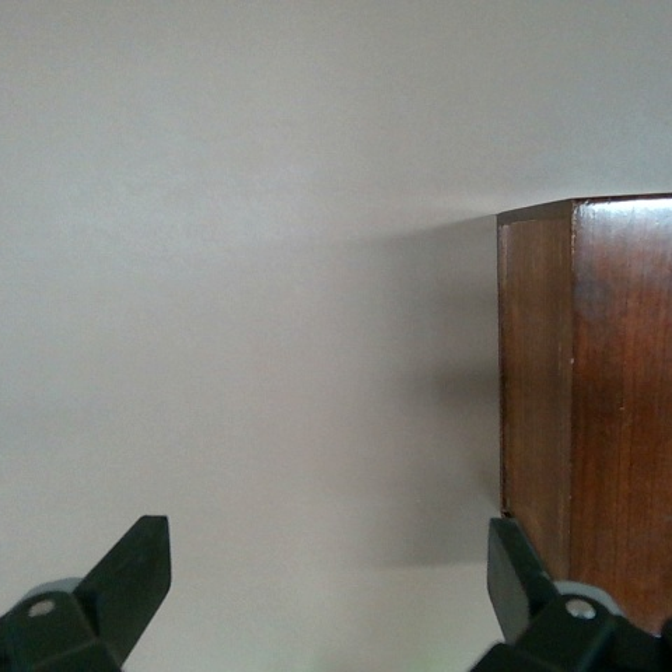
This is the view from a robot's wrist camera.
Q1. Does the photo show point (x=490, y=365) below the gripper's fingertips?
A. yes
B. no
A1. B

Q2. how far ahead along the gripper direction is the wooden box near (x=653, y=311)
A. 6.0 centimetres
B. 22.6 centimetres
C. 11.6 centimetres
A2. B

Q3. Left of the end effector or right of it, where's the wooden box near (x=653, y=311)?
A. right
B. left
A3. A

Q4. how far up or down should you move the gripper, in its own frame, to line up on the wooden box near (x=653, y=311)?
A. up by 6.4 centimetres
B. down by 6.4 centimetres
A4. A

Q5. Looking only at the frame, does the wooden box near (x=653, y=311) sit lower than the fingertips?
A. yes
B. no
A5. B

